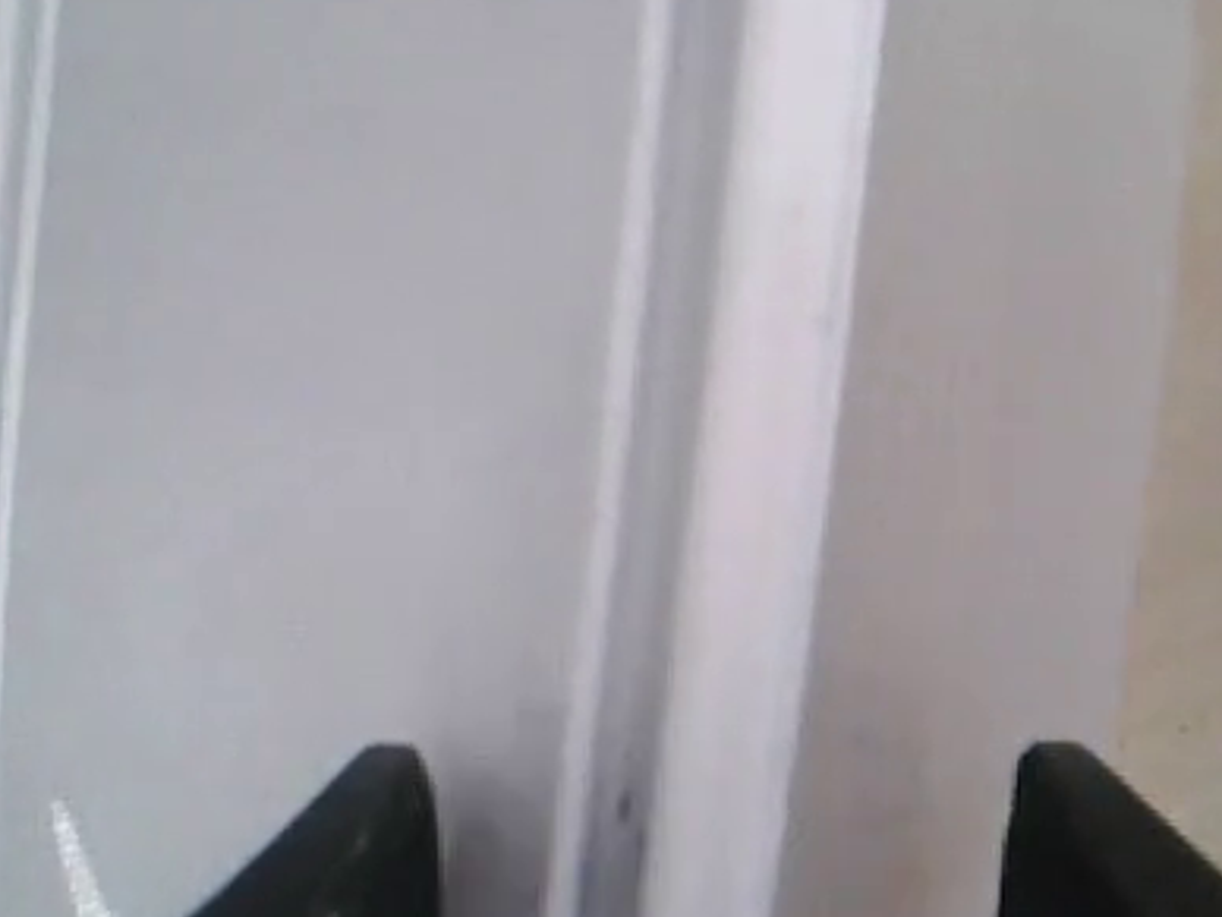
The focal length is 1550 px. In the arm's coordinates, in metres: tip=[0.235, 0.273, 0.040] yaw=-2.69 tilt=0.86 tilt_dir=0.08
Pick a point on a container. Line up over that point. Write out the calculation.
Container: at (357, 316)
Where the gripper would land: (724, 856)
Offset right in the picture ≈ -0.037 m
Offset up in the picture ≈ 0.041 m
Picture right, in the arm's axes = (cos(yaw), sin(yaw)) = (cos(-2.69), sin(-2.69)) = (-0.900, -0.436)
Picture up, in the arm's axes = (-sin(yaw), cos(yaw)) = (0.436, -0.900)
Move = offset right × picture right + offset up × picture up = -0.037 × (-0.900, -0.436) + 0.041 × (0.436, -0.900) = (0.051, -0.021) m
Target = tip + move = (0.235, 0.273) + (0.051, -0.021) = (0.286, 0.252) m
Distance to move = √(0.051² + (-0.021)²) = 0.055 m
Lined up to begin with (within 0.02 m)? 0.055 ≥ 0.02, so no
